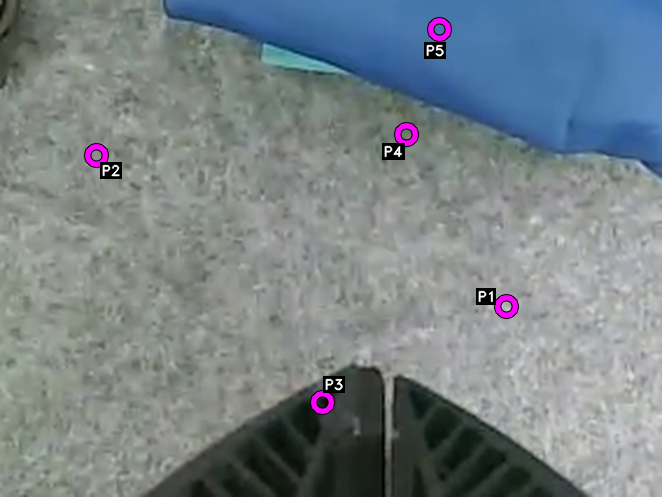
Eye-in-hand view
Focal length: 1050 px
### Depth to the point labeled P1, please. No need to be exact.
28 cm

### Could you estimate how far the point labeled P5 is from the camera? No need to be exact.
23 cm

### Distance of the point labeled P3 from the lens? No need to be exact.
13 cm

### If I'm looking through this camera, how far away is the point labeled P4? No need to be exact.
27 cm

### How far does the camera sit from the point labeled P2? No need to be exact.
26 cm

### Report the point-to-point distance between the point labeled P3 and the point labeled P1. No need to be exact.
16 cm

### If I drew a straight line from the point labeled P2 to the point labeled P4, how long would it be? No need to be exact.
8 cm

